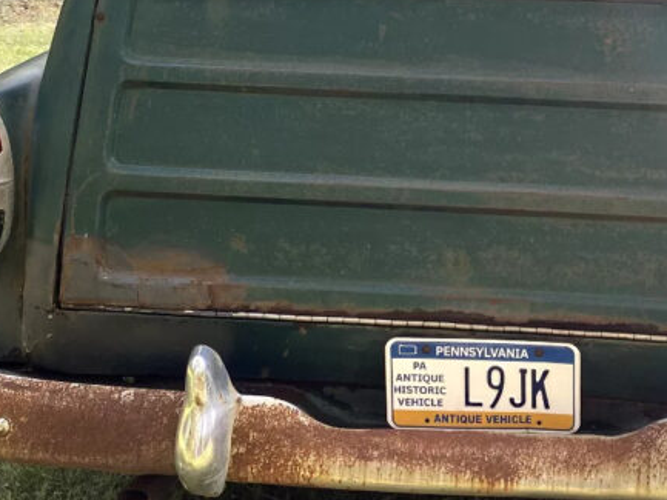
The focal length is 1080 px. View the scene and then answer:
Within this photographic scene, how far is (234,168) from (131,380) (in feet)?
1.54

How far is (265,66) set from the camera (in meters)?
2.10

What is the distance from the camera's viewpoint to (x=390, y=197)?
205 cm

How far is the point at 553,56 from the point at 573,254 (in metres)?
0.38

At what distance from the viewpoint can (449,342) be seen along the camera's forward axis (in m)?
2.06

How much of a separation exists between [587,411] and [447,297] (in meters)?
0.35

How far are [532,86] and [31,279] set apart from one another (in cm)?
105

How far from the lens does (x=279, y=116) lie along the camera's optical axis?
2.10 meters

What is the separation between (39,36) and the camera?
456 inches

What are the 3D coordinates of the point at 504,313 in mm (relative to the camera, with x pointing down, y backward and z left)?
(120, -2038, -325)

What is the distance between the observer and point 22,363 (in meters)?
2.30

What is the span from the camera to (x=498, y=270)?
203 centimetres

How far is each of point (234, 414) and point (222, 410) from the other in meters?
0.03

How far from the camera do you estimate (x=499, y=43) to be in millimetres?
2006

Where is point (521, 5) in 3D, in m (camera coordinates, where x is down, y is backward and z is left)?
(-0.47, -2.00, -0.36)

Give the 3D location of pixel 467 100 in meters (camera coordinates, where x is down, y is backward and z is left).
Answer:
(-0.28, -2.02, -0.25)

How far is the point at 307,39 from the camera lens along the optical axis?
2.10 m

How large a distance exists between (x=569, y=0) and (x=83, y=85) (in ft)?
3.15
